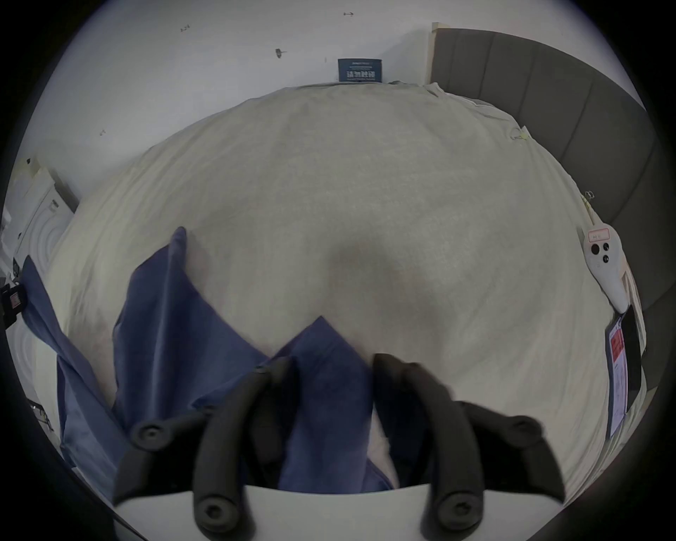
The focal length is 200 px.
depth of point (311, 343) Answer: 4 inches or so.
What's the depth to point (224, 137)? Answer: Depth: 11 inches.
What is the depth value of point (505, 329)? Answer: The camera is 4 inches from point (505, 329).
Tell me how far into the scene point (248, 357) sits, measured from the camera. Answer: It's roughly 4 inches from the lens.
What's the range from the camera to point (358, 166)? Answer: 7 inches.
